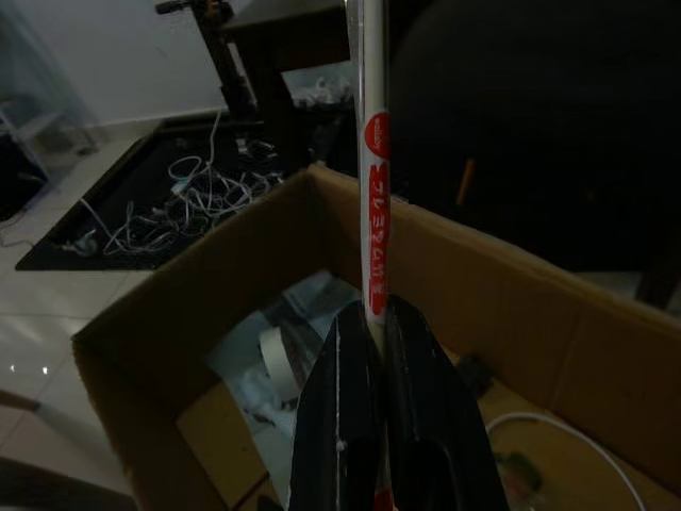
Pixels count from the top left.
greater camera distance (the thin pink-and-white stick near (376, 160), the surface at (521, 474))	The surface at (521, 474).
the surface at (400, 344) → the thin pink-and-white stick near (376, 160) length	0.035 m.
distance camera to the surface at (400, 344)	0.080 m.
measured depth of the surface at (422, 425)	0.064 m.
